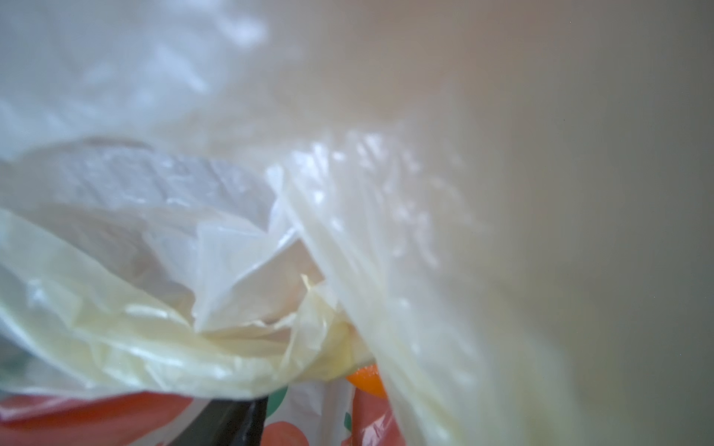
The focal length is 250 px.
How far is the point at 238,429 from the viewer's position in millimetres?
69

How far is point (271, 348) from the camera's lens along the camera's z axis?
3.53 inches

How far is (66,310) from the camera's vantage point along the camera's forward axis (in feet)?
0.216

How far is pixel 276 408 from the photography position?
0.175m

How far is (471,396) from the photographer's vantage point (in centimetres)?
12.0

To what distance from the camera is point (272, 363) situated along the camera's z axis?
0.285ft

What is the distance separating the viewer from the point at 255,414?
0.261ft

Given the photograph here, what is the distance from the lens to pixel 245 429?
75 millimetres
